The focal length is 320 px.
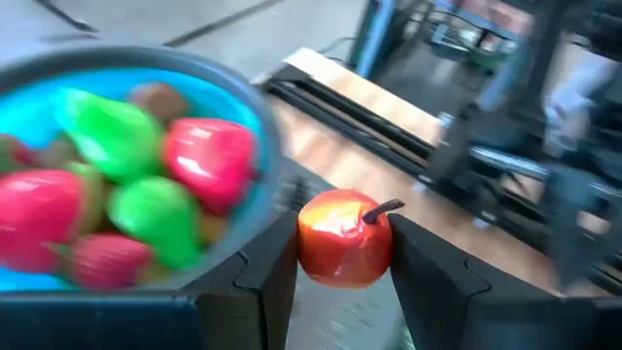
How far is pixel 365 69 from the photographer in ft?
5.207

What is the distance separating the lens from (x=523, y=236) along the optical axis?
0.477 metres

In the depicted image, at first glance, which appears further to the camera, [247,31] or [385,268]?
[247,31]

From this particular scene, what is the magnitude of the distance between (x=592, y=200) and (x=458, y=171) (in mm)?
289

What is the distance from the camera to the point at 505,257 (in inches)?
18.00

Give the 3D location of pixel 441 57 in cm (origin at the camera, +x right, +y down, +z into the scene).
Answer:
(96.7, -89.9, 235.0)

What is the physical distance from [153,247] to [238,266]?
121mm

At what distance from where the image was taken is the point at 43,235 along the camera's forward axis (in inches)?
6.04

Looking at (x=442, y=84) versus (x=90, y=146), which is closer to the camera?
(x=90, y=146)

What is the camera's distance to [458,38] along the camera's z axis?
2.320 metres

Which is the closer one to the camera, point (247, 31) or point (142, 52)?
point (142, 52)

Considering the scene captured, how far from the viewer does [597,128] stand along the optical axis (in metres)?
0.210

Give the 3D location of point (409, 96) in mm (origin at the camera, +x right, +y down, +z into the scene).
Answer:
(608, -509, 1978)

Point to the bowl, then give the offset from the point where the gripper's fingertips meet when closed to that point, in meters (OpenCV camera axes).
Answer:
(255, 119), offset (-0.053, -0.062, 0.124)

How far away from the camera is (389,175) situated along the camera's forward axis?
1.675 ft

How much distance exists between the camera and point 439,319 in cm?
6.8

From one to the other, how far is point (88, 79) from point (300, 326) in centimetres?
23.6

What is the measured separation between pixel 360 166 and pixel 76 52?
1.262 ft
